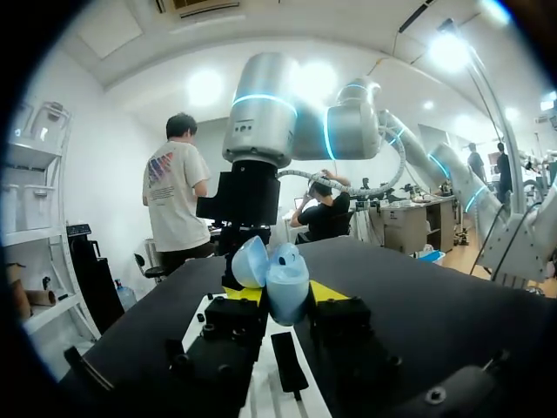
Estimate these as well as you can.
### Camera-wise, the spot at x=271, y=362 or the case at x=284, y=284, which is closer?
The case at x=284, y=284

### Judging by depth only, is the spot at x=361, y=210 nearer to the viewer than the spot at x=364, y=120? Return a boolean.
False

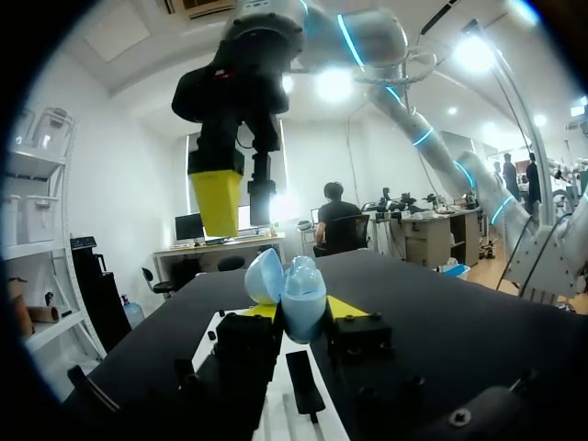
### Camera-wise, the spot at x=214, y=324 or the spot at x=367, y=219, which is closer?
The spot at x=214, y=324

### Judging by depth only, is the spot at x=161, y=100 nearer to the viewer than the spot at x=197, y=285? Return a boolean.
False

